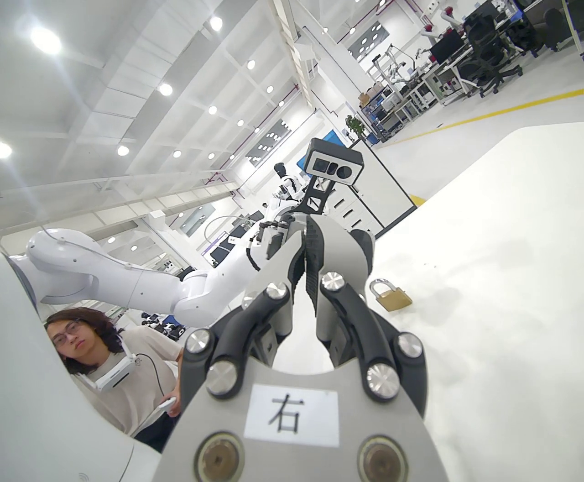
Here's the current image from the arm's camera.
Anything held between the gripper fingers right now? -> No, nothing
Which is farther out, the brass lock at (389, 295) or the spot at pixel (143, 257)? -> the spot at pixel (143, 257)
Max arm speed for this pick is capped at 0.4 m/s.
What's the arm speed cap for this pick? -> 0.4 m/s
Depth reading at the spot at pixel (215, 16)? No need to be exact. -> about 9 feet
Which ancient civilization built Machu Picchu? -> The Inca
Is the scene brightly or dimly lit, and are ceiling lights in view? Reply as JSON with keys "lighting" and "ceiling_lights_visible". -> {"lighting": "bright", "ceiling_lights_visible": true}
From where this photo was taken, how far away is the spot at pixel (92, 206)? No need to be exact. -> about 13 feet
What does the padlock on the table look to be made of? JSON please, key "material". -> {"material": "metal"}
